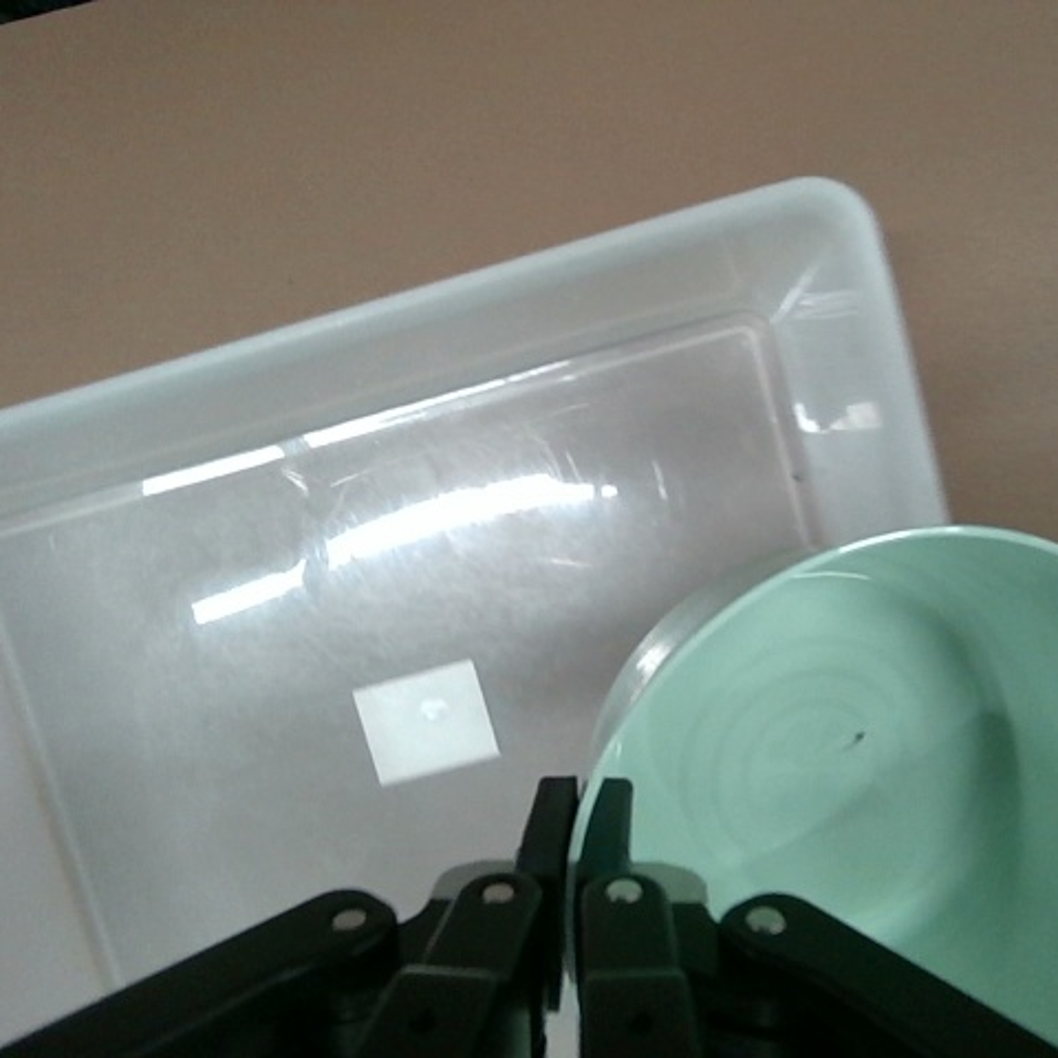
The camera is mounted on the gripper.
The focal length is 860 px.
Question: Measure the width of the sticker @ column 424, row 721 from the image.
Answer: 4.5 cm

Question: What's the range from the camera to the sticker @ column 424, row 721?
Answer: 30.4 cm

